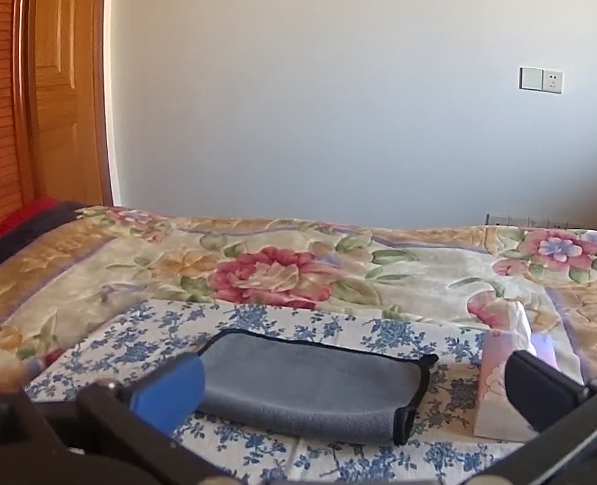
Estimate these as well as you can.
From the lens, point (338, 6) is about 1.66 meters away.
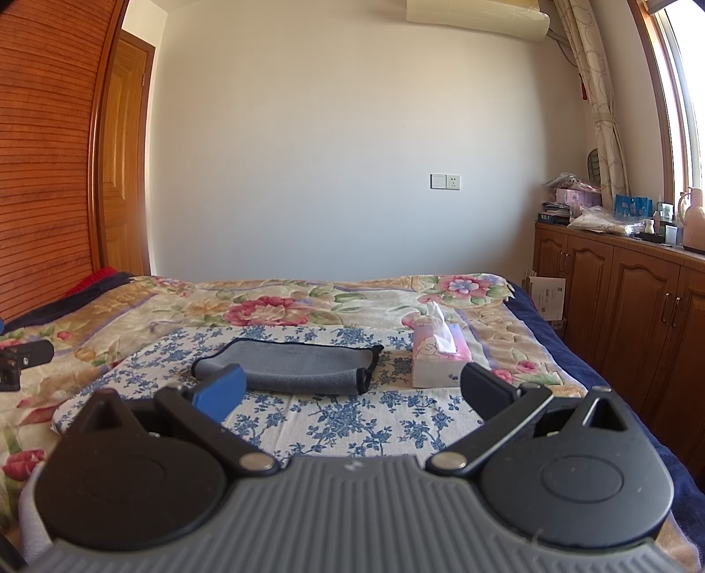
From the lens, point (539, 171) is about 1.70 meters away.
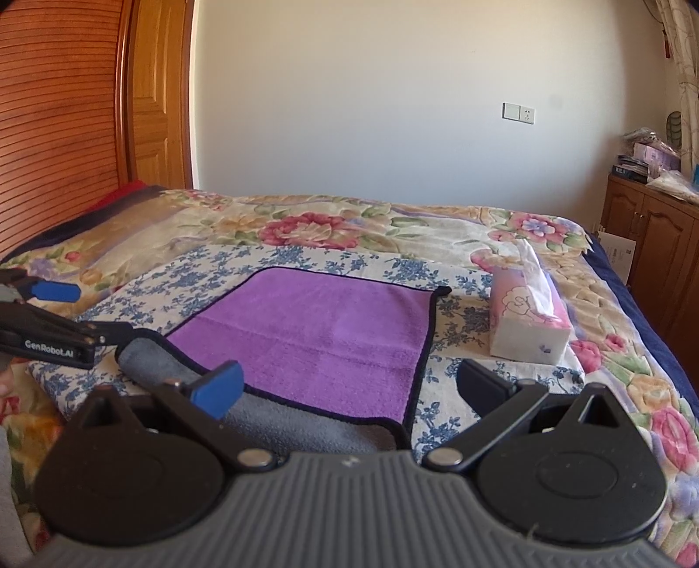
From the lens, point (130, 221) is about 0.74 meters away.
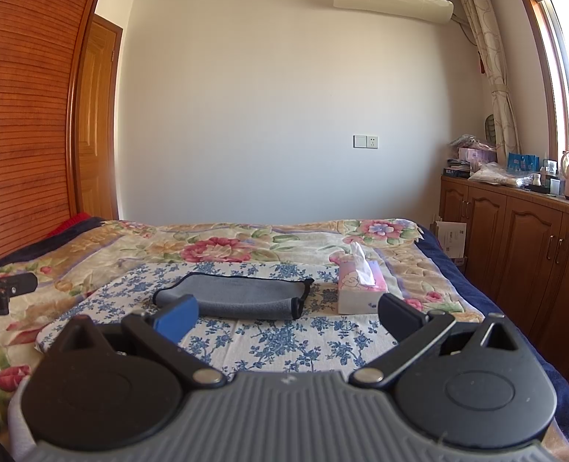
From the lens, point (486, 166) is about 1.27 meters away.
